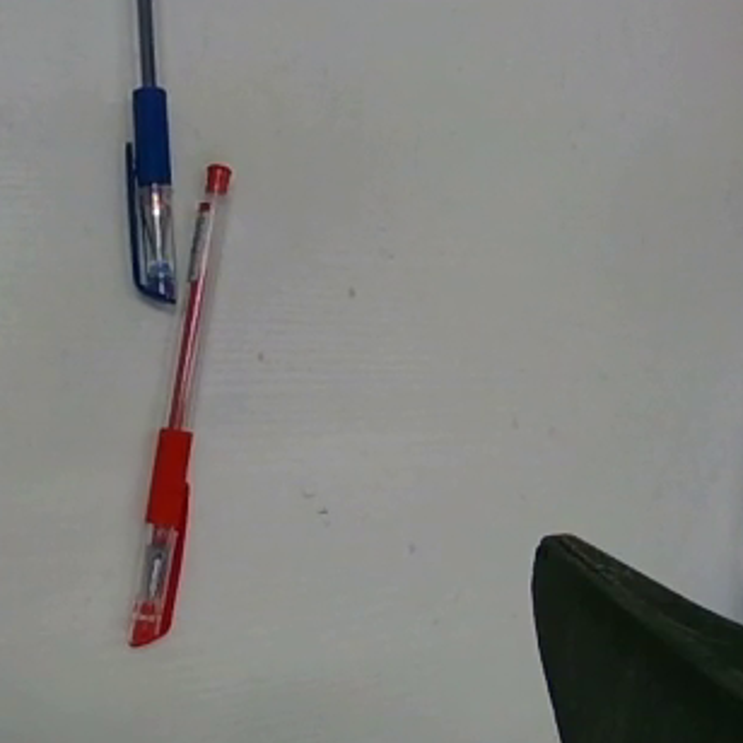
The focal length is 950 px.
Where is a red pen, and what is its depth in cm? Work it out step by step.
Position in the image: (172, 457)
Endpoints: (150, 642), (213, 164)
Size in pixels = √((213 - 150)² + (642 - 164)²) = 482 px
Real size ≈ 14.8 cm
Depth = focal length × real size / size in pixels = 950 × 14.8 / 482 = 29.2 cm
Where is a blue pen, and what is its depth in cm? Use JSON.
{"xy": [150, 223], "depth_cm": 28.3}
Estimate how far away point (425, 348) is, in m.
0.323
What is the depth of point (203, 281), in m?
0.293
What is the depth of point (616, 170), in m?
0.355
